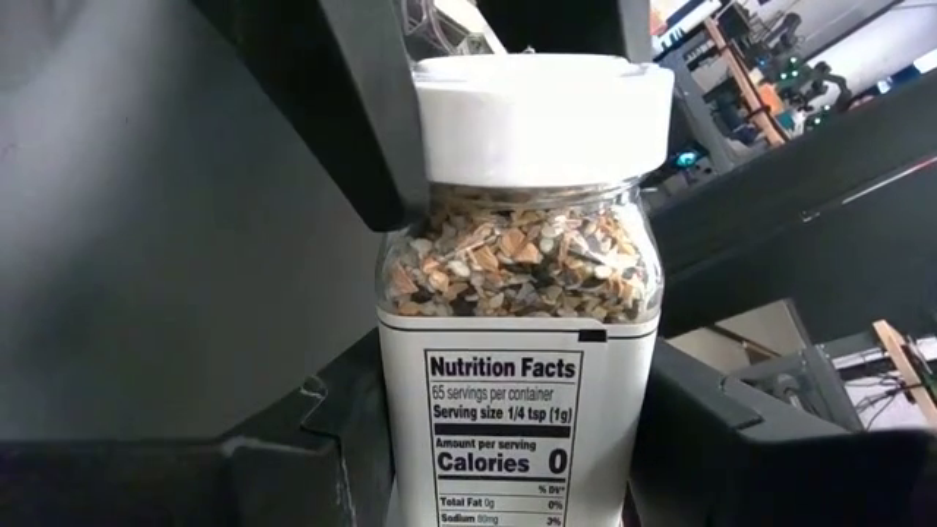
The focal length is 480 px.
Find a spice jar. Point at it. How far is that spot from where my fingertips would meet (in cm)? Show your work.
Where the fingertips would meet: at (511, 341), depth ~ 10.9 cm
Spice jar: at (521, 277), depth ~ 6.6 cm
Forward = object depth - fingertip depth = 6.6 - 10.9 = -4.3 cm
Right of the fingertips ~ -0.3 cm
Down from the fingertips ~ -1.6 cm
Total distance = sqrt(forward**2 + right**2 + down**2) = sqrt((-4.3)**2 + (-0.3)**2 + (-1.6)**2) = 4.6 cm
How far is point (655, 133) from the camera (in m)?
0.064
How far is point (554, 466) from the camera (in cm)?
7.8
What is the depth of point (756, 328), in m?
3.418
